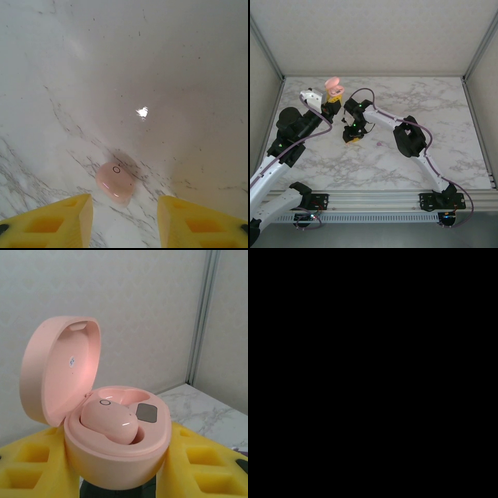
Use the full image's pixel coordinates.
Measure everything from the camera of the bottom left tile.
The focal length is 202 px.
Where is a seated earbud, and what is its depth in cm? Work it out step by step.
Pixel: (109, 420)
Opposite edges: (83, 405), (137, 432)
Apparent span = √((137 - 83)² + (432 - 405)²) = 60 px
True span ≈ 2.1 cm
Distance = focal length × true span / apparent span = 202 × 2.1 / 60 = 7.1 cm
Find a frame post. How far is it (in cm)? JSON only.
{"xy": [202, 317], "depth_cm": 83.6}
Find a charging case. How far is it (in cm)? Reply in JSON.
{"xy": [111, 456], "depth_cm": 5.8}
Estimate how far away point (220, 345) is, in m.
0.82
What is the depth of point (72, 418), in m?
0.07
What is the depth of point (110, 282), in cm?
57.2
